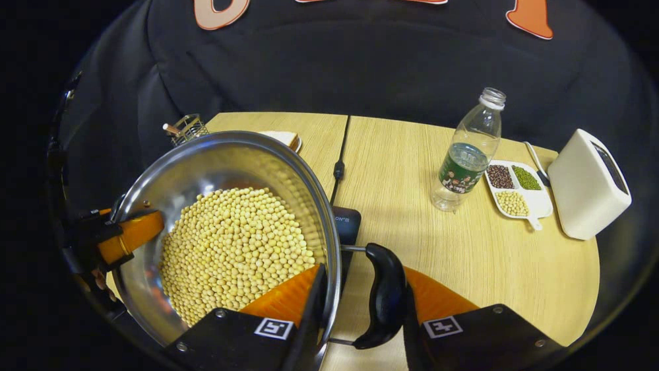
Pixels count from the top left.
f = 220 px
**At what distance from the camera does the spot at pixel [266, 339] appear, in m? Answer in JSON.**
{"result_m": 0.058}

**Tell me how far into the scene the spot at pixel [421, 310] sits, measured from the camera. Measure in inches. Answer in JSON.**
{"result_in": 3.0}

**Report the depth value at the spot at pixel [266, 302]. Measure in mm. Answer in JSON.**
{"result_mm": 92}

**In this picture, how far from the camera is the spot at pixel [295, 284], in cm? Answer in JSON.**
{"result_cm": 10.9}

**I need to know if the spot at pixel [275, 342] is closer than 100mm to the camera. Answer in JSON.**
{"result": true}

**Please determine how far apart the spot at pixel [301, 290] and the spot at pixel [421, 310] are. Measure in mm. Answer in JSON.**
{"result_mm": 63}

